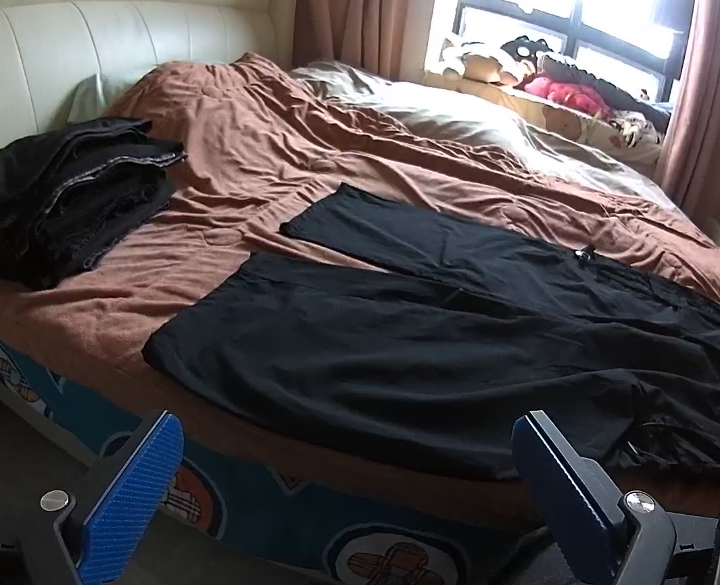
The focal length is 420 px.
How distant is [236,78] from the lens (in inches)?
36.53

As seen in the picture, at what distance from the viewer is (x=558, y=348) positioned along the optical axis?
409mm

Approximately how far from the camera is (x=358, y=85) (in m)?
1.366

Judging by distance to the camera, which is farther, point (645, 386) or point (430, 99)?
point (430, 99)

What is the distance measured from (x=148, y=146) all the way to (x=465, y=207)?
1.850ft

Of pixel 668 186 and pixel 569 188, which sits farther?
pixel 668 186

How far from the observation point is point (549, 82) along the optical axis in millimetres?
1702

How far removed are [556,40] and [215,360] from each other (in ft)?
8.834

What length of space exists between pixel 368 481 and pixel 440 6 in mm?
1988

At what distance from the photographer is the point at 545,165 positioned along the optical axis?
3.735 feet

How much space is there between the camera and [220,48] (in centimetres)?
122.3

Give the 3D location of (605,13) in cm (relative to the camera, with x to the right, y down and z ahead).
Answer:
(153.5, -170.6, 180.4)

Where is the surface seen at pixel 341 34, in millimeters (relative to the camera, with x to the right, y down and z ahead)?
(-69, -1139, 1584)

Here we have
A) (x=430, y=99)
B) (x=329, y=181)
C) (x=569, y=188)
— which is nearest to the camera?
(x=329, y=181)

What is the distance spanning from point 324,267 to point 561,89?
182.0 centimetres

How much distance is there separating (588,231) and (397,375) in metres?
0.609

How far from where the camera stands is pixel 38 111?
0.616 m

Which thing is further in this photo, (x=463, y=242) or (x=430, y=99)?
(x=430, y=99)

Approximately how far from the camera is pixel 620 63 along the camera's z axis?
6.375 feet

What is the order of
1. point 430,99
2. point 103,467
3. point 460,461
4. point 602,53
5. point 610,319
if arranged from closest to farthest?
point 103,467, point 460,461, point 610,319, point 430,99, point 602,53

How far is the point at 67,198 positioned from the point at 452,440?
0.449m

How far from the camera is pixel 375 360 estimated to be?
0.356m

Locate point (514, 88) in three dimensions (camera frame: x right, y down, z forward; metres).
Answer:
(0.743, -0.965, 1.712)
